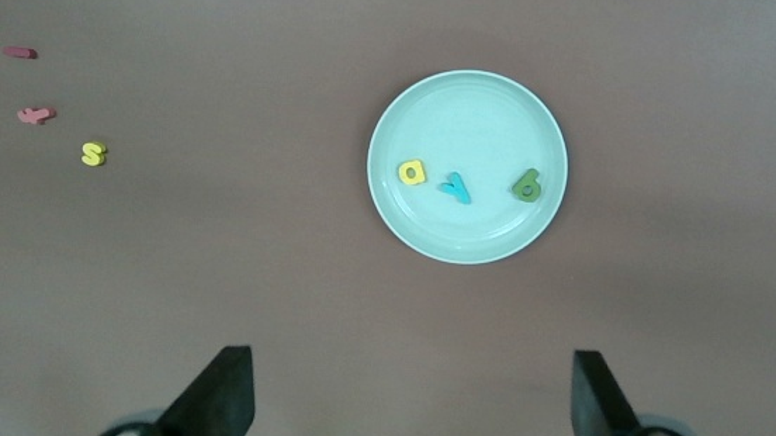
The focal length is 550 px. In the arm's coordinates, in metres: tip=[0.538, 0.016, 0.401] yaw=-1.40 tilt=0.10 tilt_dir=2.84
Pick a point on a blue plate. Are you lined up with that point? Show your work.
Blue plate: at (475, 130)
Where the gripper would land: (456, 143)
Offset right in the picture ≈ 0.020 m
Offset up in the picture ≈ 0.014 m
Picture right, in the arm's axes = (cos(yaw), sin(yaw)) = (cos(-1.40), sin(-1.40)) = (0.170, -0.985)
Picture up, in the arm's axes = (-sin(yaw), cos(yaw)) = (0.985, 0.170)
Move = offset right × picture right + offset up × picture up = 0.020 × (0.170, -0.985) + 0.014 × (0.985, 0.170) = (0.017, -0.017) m
Goal = tip + move = (0.538, 0.016) + (0.017, -0.017) = (0.555, -0.001) m
Length of the move = √(0.017² + (-0.017)²) = 0.024 m
Lined up (within 0.02 m)? 0.024 ≥ 0.02, so no
